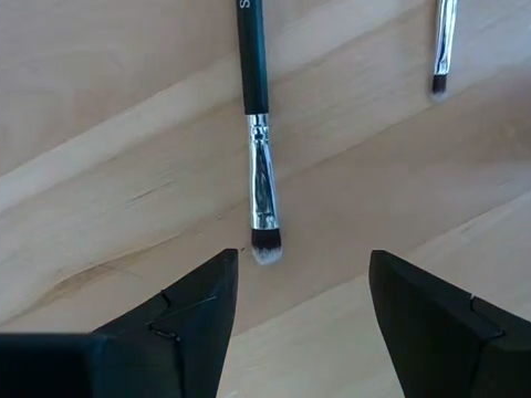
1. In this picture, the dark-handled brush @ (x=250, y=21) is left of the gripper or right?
Left.
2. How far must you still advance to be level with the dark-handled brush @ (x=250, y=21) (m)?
0.028 m.
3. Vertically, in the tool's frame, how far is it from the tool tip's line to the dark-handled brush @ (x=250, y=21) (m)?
Up 0.071 m.
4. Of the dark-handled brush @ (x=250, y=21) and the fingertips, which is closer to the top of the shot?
The dark-handled brush @ (x=250, y=21).
